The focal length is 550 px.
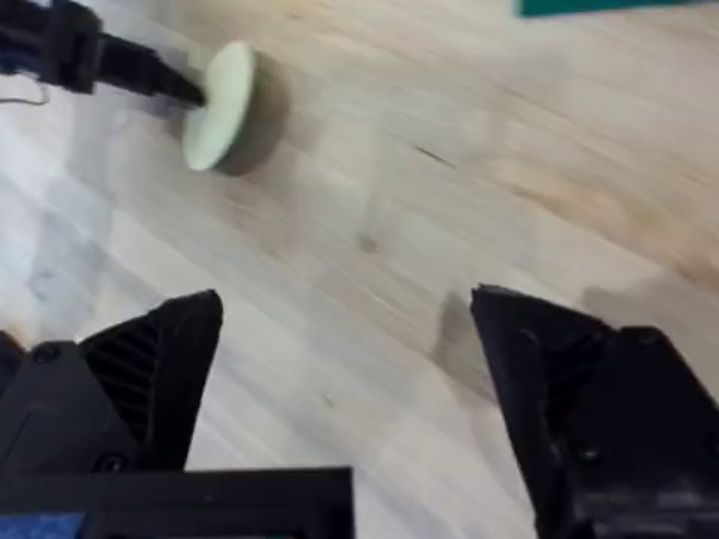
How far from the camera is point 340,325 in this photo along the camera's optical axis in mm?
442

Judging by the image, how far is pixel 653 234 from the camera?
0.36m

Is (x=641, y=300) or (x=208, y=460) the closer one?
(x=641, y=300)

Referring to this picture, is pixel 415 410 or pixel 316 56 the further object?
pixel 316 56

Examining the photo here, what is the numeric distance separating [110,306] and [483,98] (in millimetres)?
402

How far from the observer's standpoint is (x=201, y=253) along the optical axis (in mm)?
500

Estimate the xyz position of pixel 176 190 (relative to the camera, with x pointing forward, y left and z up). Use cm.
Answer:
(51.4, 17.4, 7.5)

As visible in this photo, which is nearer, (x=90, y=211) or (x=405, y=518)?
(x=405, y=518)

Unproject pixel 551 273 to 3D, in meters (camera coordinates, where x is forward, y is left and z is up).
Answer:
(0.381, -0.132, -0.002)

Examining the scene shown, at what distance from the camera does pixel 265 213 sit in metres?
0.47

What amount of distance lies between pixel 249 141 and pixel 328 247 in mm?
126

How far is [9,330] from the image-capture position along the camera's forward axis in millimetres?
602

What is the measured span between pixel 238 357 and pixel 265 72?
0.828 ft

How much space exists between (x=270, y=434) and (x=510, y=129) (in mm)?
311

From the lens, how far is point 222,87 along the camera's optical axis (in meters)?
0.48

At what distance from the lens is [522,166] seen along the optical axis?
1.285ft

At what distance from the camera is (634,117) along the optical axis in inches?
14.37
